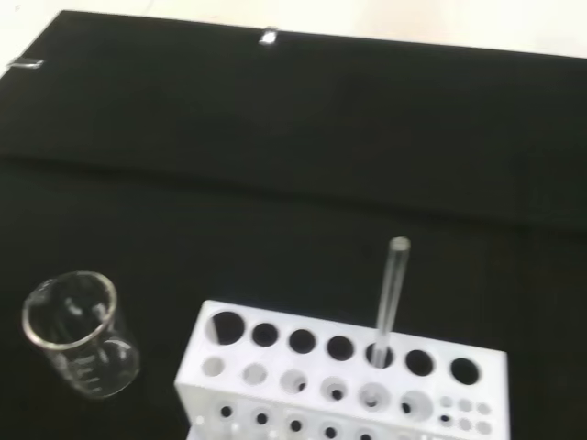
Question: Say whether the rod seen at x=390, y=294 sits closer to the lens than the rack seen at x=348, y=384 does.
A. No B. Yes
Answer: B.

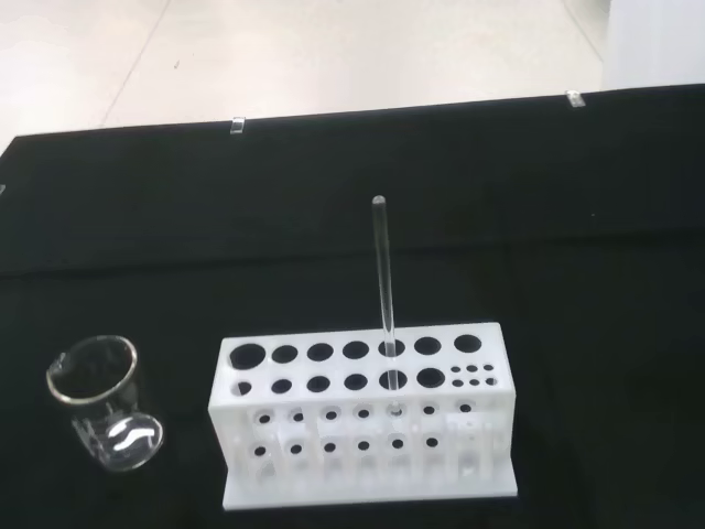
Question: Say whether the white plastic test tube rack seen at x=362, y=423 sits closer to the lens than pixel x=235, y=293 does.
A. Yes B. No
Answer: A.

